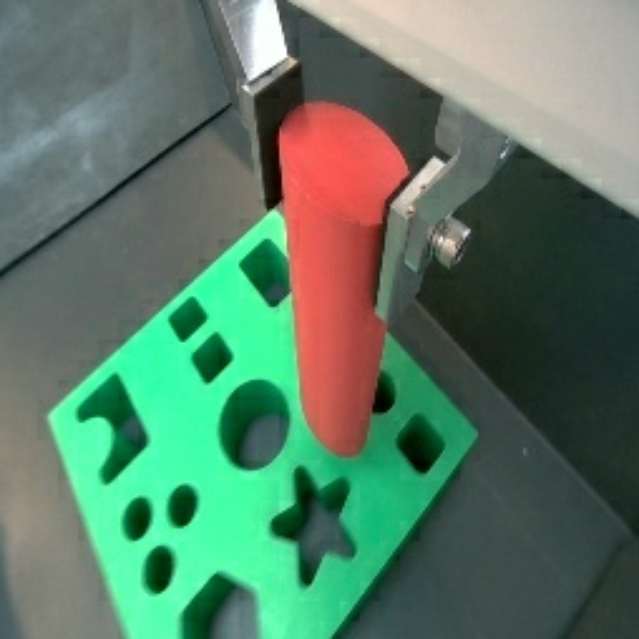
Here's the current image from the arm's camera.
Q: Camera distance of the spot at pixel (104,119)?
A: ~46.5 centimeters
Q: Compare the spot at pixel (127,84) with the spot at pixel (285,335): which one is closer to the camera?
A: the spot at pixel (285,335)
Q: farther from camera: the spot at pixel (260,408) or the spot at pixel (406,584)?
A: the spot at pixel (260,408)
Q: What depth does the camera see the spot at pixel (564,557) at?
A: ~27.3 centimeters
